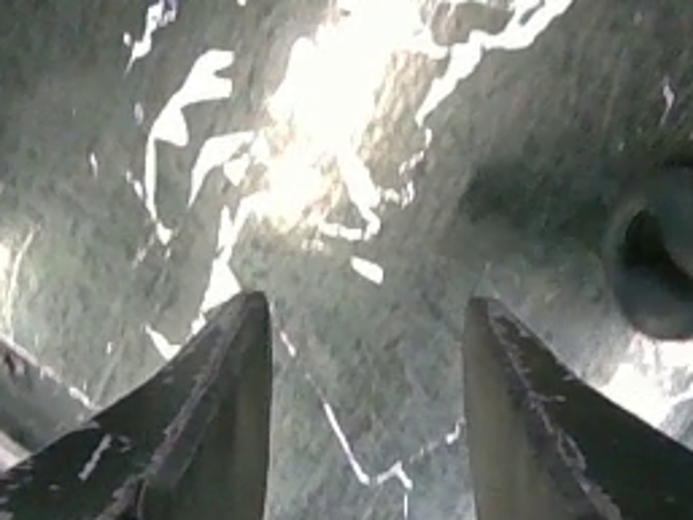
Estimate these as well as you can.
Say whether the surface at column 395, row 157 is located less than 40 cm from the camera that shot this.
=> Yes
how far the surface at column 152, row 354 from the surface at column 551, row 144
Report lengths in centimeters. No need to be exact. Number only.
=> 9
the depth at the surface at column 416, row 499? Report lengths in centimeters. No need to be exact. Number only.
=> 20
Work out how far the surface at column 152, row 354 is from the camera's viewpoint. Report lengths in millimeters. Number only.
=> 216
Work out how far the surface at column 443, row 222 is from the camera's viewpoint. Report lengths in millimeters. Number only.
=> 180
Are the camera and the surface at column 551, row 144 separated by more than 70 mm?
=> Yes
